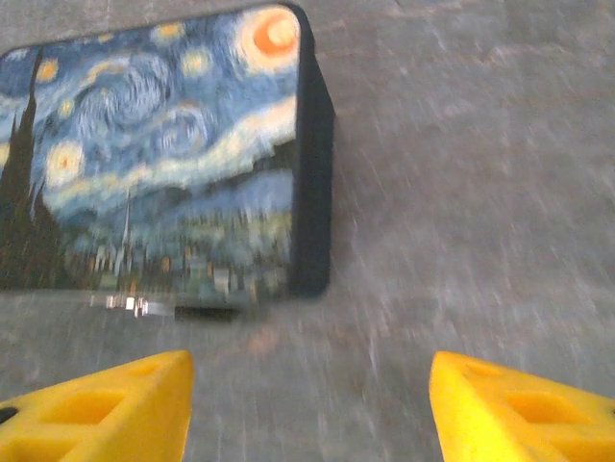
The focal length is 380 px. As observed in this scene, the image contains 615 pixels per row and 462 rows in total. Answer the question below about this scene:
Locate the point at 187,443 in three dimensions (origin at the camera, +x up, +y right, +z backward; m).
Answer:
(-0.119, -0.068, -0.206)

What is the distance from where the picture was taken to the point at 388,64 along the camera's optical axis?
22.5 cm

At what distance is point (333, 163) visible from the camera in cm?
22.0

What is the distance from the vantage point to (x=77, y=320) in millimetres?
241

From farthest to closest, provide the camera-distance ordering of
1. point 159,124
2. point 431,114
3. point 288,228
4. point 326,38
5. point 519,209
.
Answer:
point 326,38 → point 431,114 → point 519,209 → point 159,124 → point 288,228

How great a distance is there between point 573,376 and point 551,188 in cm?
9.0

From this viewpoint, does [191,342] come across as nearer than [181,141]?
No

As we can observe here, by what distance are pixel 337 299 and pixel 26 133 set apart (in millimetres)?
176

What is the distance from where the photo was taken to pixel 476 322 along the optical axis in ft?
0.601

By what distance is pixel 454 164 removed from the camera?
0.203 m

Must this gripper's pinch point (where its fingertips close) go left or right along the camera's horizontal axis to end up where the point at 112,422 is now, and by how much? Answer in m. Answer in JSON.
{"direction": "left", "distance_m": 0.033}

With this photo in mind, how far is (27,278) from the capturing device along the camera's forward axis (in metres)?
0.163

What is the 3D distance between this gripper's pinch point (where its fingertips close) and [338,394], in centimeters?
11.1

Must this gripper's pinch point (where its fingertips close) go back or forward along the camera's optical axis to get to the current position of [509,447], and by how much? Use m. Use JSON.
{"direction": "back", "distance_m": 0.036}

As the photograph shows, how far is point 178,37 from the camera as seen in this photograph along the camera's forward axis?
0.558 ft

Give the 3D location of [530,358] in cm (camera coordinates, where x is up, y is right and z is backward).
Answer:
(-6.1, 10.3, -17.4)

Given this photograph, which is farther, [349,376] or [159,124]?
[349,376]

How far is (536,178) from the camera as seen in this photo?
191 mm

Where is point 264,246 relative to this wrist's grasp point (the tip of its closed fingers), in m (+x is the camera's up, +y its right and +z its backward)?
(0.028, -0.018, -0.045)

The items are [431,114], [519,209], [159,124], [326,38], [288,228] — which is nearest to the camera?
[288,228]

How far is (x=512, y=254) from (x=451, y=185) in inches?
1.83

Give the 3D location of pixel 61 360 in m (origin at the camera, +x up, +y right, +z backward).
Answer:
(-0.084, -0.159, -0.237)

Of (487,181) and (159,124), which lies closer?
(159,124)

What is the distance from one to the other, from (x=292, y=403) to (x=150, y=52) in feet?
0.611

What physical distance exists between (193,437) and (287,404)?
58 mm

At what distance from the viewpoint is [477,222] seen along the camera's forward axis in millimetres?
193
